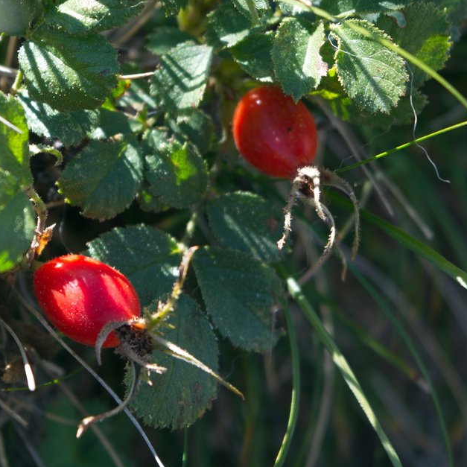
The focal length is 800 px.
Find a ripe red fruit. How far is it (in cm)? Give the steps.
Pixel: (85, 297)
Endpoints: (33, 275), (137, 317)
Size in the image = √((137 − 33)² + (317 − 275)²) = 112 px
Physical size ≈ 1.9 cm
Depth = focal length × physical size / size in the image = 800 × 1.9 / 112 = 13.6 cm
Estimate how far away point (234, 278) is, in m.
0.155
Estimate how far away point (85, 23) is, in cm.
13.9
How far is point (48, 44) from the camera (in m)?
0.142
